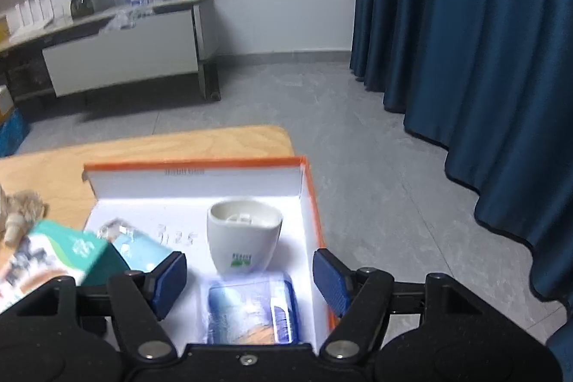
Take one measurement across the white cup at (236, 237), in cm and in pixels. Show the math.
Real size ≈ 5.0 cm
Edge pixels: (207, 237), (278, 237)
Size in the image = 278 - 207 = 71 px
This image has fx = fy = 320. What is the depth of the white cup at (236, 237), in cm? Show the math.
Depth = focal length · real size / size in the image = 320 · 5.0 / 71 = 22.5 cm
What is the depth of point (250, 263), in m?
0.225
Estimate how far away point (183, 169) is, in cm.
30.2
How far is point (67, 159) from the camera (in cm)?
40.1
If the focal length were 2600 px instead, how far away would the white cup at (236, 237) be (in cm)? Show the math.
Depth = focal length · real size / size in the image = 2600 · 5.0 / 71 = 183.1 cm
